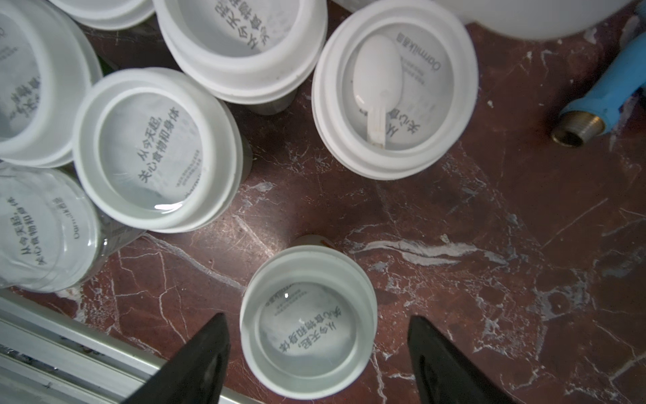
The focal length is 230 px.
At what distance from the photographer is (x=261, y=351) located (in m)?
0.109

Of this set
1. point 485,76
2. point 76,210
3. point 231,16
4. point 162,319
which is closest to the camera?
point 231,16

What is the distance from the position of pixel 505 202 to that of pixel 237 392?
27.4cm

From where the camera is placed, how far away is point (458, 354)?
2.82 inches

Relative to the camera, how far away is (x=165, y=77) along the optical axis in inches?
3.82

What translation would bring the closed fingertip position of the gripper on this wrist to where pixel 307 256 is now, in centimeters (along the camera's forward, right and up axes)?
(1.4, -0.5, 2.5)

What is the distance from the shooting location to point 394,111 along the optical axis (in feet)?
0.346

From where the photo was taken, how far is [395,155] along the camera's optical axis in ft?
0.328

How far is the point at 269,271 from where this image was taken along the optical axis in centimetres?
10.9

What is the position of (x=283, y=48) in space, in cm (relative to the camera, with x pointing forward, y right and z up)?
(9.0, -1.3, 5.5)

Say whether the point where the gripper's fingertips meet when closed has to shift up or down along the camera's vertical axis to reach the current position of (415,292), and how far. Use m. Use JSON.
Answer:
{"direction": "down", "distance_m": 0.023}

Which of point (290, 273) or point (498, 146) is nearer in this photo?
point (290, 273)

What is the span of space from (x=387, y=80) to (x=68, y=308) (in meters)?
0.297

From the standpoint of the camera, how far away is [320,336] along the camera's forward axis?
0.108 metres

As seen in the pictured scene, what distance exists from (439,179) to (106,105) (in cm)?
20.5

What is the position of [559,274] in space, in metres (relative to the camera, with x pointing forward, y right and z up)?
(0.187, 0.200, -0.058)

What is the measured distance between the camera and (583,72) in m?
0.166

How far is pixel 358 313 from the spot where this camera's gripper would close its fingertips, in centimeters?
2.1

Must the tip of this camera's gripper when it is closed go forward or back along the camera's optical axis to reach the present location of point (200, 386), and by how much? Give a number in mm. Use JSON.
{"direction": "back", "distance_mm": 18}

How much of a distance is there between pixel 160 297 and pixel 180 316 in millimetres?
23

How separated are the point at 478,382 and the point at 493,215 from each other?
15.9 centimetres

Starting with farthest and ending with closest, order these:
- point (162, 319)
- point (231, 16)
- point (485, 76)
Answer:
point (162, 319)
point (485, 76)
point (231, 16)

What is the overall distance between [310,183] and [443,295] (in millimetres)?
143

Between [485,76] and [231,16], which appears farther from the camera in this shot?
[485,76]

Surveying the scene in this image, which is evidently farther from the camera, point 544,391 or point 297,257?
point 544,391

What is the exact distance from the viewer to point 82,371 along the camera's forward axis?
20.1cm

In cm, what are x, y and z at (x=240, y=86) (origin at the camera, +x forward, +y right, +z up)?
(9.7, -3.3, 4.5)
